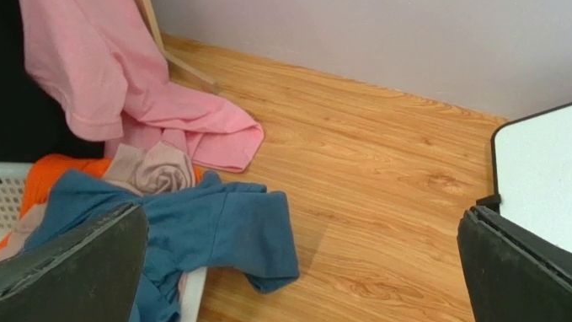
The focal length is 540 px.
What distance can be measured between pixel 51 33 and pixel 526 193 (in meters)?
0.559

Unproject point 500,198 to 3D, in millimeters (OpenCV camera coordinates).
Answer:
(265, 46, 661)

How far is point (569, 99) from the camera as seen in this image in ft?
2.401

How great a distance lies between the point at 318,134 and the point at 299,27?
0.575 ft

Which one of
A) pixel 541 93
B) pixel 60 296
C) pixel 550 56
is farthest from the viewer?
pixel 541 93

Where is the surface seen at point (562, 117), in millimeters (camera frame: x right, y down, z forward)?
(350, -55, 675)

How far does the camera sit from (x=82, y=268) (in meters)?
0.111

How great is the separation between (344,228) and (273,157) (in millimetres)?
154

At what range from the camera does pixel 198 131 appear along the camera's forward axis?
794 mm

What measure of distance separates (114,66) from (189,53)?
0.314 m

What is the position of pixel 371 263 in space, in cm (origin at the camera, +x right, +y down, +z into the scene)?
(10.3, 12.2, 65.0)

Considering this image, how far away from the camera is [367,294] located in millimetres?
624

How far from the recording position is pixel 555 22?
663mm

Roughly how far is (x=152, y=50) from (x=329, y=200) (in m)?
0.318

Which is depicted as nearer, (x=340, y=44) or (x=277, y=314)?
(x=277, y=314)

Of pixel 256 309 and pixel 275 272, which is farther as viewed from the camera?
pixel 256 309

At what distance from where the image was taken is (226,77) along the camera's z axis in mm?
883

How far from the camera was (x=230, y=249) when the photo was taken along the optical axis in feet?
1.722

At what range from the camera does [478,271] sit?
130 millimetres

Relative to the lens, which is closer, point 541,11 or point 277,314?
point 277,314

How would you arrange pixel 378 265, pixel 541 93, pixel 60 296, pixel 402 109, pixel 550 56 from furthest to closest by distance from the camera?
pixel 402 109
pixel 541 93
pixel 550 56
pixel 378 265
pixel 60 296

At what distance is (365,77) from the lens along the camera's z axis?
85.5 centimetres

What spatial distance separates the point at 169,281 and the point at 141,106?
295 mm
